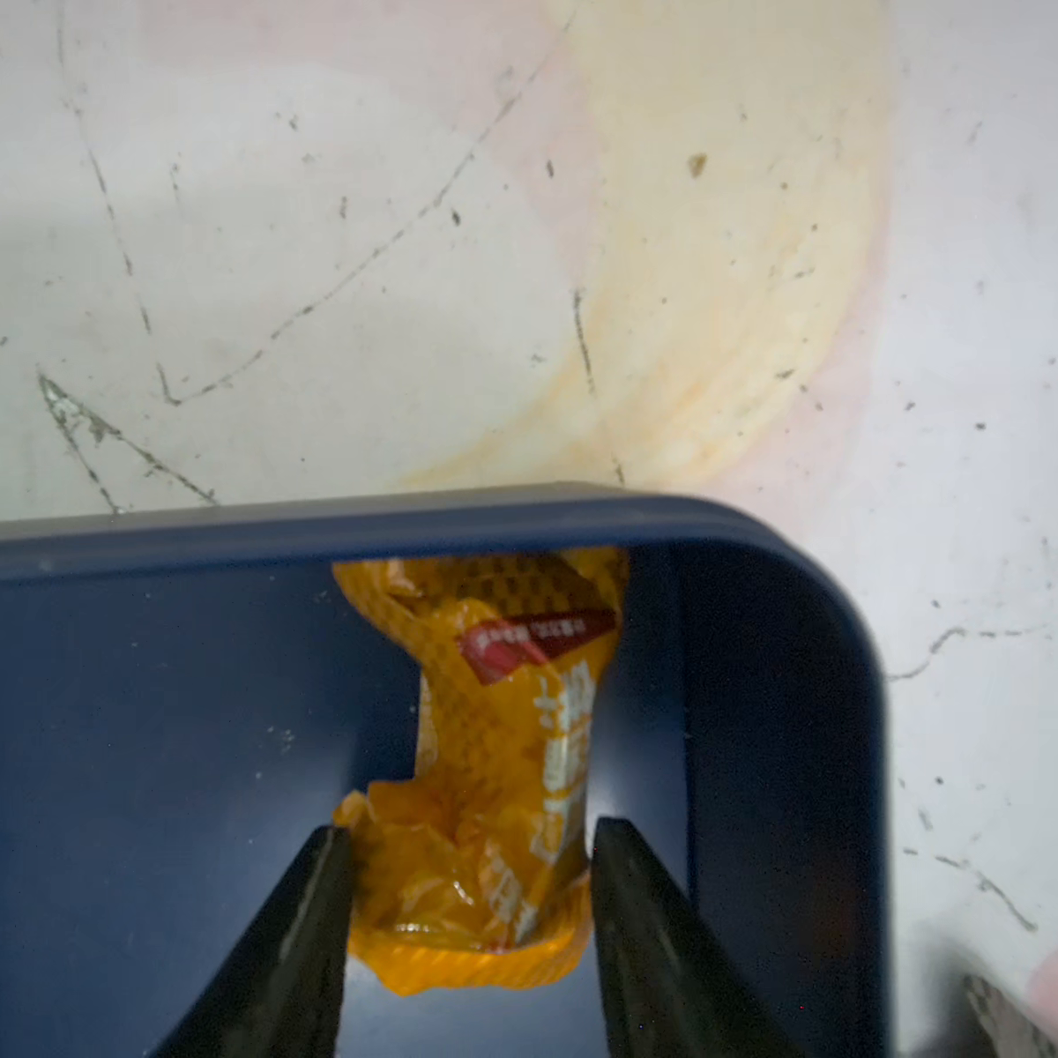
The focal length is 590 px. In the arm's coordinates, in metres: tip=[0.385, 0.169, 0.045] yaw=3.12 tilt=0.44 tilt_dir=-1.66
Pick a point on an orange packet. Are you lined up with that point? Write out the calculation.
Orange packet: pixel (489, 778)
Going straight down, the gripper lands at: (467, 842)
Gap right in the image ~ 0.004 m
Gap up in the image ~ 0.010 m
Image right, in the arm's axes = (cos(yaw), sin(yaw)) = (cos(3.12), sin(3.12)) = (-1.000, 0.022)
Image up, in the arm's axes = (-sin(yaw), cos(yaw)) = (-0.022, -1.000)
Move = gap right * image right + gap up * image up = 0.004 * (-1.000, 0.022) + 0.010 * (-0.022, -1.000) = (-0.004, -0.010) m
New position = tip + move = (0.385, 0.169) + (-0.004, -0.010) = (0.381, 0.159) m
Distance to move = sqrt((-0.004)**2 + (-0.010)**2) = 0.011 m
Lined up (within 0.02 m)? 0.011 < 0.02, so yes
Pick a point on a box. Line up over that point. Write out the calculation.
Box: pixel (40, 733)
Going straight down, the gripper lands at: (467, 842)
Gap right in the image ~ -0.083 m
Gap up in the image ~ 0.010 m
Image right, in the arm's axes = (cos(yaw), sin(yaw)) = (cos(3.12), sin(3.12)) = (-1.000, 0.022)
Image up, in the arm's axes = (-sin(yaw), cos(yaw)) = (-0.022, -1.000)
Move = gap right * image right + gap up * image up = -0.083 * (-1.000, 0.022) + 0.010 * (-0.022, -1.000) = (0.083, -0.012) m
New position = tip + move = (0.385, 0.169) + (0.083, -0.012) = (0.468, 0.157) m
Distance to move = sqrt(0.083**2 + (-0.012)**2) = 0.084 m
Lined up already (within 0.02 m)? 0.084 >= 0.02, so no
